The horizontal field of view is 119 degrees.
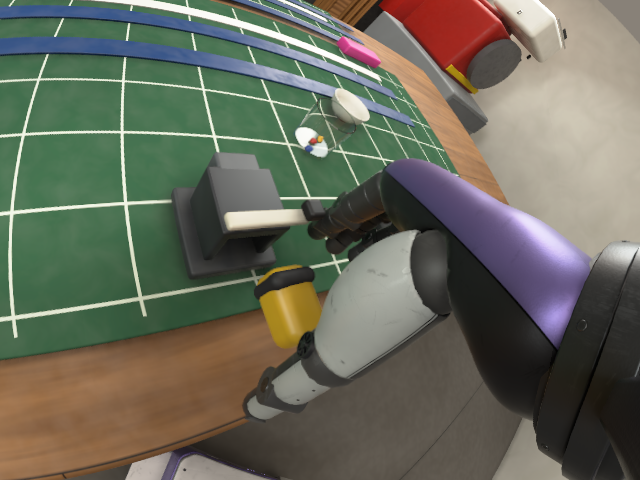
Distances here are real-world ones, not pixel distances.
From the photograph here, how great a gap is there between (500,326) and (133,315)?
0.325m

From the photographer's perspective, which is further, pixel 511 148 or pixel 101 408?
pixel 511 148

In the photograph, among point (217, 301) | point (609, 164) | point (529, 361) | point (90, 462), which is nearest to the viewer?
point (529, 361)

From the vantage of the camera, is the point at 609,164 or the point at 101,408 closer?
the point at 101,408

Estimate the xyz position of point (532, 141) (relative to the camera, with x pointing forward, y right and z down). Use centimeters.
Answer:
(256.6, 221.6, -102.7)

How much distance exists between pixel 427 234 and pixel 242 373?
0.294 meters

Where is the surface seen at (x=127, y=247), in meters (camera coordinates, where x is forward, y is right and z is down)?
(0.304, -0.220, 0.009)

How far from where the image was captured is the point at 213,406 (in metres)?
0.295

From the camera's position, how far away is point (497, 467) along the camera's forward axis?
5.420ft

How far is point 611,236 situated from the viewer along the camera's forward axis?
2037mm

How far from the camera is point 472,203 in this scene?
0.119 metres

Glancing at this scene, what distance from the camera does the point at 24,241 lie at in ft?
0.735

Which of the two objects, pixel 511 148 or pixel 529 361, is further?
pixel 511 148

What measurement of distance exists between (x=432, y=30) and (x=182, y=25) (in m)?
2.265

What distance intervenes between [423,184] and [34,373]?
375 millimetres

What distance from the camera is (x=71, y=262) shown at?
255 mm

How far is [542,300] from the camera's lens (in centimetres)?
7.3

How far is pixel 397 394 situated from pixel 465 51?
2374 millimetres

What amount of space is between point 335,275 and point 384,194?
305mm

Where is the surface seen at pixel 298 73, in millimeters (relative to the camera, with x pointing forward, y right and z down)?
(718, -56, -432)

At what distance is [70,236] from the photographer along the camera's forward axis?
26.4cm

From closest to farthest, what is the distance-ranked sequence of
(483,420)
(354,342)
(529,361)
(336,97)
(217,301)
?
(529,361) < (354,342) < (217,301) < (336,97) < (483,420)

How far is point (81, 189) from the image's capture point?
0.952 ft
